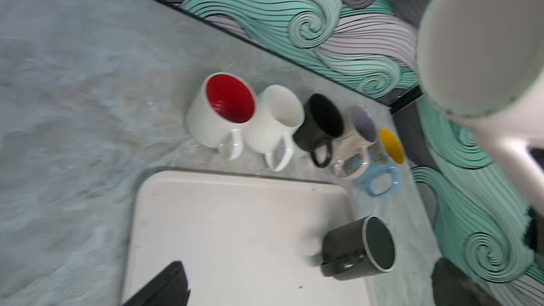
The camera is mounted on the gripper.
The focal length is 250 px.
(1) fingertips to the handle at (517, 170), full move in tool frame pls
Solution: 8.0 cm to the right / 3.1 cm up / 1.6 cm forward
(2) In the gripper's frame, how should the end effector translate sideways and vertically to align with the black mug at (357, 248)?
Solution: 7.7 cm to the right / 23.8 cm down
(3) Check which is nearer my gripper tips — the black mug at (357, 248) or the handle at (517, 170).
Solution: handle
